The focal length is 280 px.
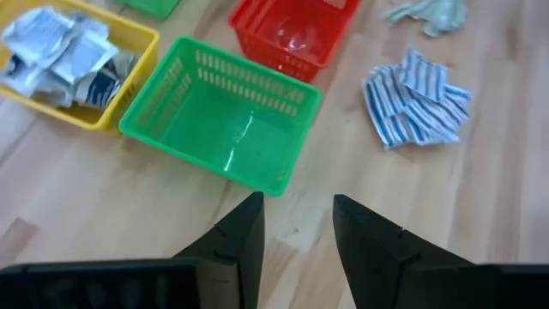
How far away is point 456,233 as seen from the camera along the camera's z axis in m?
0.296

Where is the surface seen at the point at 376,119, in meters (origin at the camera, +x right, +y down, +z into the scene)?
(0.115, -0.043, 0.321)

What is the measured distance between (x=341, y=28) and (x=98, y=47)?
269mm

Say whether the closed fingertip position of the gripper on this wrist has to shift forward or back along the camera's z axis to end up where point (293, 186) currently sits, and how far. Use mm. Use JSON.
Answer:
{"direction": "forward", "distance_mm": 185}

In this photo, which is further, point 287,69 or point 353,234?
point 287,69

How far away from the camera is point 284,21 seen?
1.191ft

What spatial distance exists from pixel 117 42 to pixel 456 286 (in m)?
0.350

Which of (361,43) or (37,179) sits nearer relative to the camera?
(37,179)

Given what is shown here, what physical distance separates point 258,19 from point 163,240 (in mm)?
278

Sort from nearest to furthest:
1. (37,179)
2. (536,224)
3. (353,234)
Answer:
1. (353,234)
2. (37,179)
3. (536,224)

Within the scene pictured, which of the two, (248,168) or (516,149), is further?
(516,149)

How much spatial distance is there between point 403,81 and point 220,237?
0.325m

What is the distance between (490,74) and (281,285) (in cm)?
38.6

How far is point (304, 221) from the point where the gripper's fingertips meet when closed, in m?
0.182

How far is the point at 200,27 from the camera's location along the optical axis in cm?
34.6

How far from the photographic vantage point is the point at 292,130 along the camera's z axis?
314 millimetres

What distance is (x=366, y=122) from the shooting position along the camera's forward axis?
0.328m

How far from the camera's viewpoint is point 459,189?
0.313 m

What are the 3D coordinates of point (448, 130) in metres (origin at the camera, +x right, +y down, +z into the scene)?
(0.196, -0.030, 0.316)

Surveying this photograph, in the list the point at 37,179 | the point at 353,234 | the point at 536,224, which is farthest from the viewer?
the point at 536,224

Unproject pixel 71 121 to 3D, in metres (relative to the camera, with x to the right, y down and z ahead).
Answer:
(-0.190, -0.033, 0.254)

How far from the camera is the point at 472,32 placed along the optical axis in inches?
15.54

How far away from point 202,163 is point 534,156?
0.395 meters

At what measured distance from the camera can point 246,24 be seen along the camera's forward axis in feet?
1.057

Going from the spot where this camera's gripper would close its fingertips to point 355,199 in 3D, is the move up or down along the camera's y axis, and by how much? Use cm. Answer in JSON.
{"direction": "down", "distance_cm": 2.6}

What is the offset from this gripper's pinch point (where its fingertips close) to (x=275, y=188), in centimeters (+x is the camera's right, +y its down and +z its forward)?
(-1.1, 1.2, 16.7)

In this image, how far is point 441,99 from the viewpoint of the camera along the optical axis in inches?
12.98
